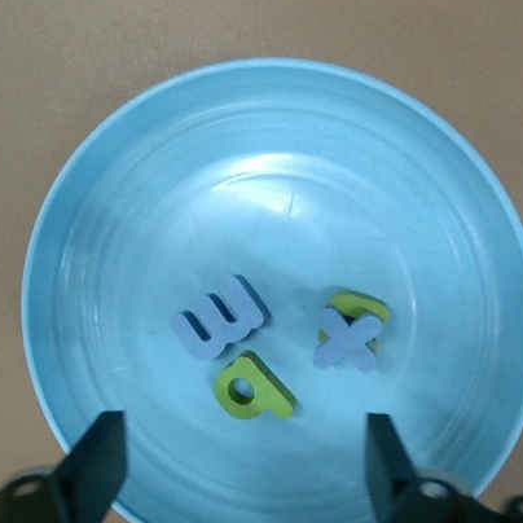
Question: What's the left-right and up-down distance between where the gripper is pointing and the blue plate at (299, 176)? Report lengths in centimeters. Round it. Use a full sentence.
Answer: Lining up the fingers on the blue plate means moving them 2 centimeters to the right and 9 centimeters up.

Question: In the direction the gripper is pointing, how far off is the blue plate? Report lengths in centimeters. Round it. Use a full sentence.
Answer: Looking down the gripper's axis, the fingertips are behind the blue plate by 4 centimeters.

